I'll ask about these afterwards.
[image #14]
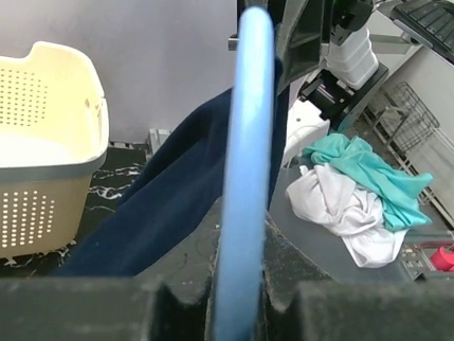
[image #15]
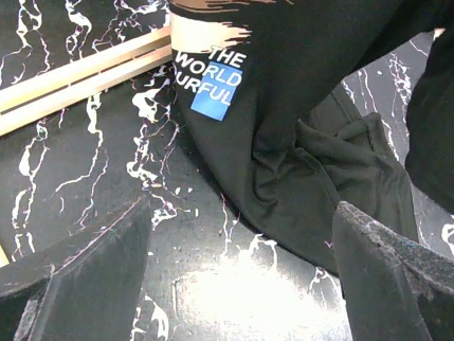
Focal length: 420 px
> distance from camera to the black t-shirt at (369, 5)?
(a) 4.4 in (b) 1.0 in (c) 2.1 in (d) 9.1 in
d
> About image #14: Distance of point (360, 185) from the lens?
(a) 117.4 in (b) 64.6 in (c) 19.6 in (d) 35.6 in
d
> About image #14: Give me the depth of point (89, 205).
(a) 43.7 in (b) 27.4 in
b
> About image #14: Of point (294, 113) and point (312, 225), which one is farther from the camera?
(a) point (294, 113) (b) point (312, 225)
b
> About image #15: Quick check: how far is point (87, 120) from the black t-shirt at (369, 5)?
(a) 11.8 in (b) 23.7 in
a
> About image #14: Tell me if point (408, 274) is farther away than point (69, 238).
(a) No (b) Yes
b
